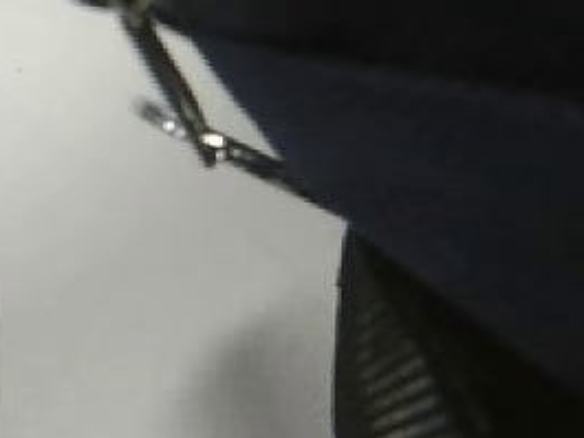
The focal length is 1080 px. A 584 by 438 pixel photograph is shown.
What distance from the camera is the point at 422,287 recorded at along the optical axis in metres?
0.106

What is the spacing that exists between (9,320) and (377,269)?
0.096 meters

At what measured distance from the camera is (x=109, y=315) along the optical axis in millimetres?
182

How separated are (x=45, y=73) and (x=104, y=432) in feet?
0.235

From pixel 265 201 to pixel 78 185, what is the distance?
0.036 m

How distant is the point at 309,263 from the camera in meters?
0.177

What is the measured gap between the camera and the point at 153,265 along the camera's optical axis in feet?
0.602

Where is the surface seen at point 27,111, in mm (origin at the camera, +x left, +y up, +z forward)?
(51, 20, 203)

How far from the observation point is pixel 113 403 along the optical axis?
0.175m

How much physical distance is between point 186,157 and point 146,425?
4.7cm

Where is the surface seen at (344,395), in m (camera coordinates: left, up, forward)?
(-0.005, -0.018, 0.118)

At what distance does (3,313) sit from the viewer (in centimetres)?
18.6

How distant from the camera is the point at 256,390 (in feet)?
0.559

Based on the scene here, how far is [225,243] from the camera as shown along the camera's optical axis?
0.182 meters

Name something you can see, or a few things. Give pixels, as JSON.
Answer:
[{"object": "ring", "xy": [177, 93]}]
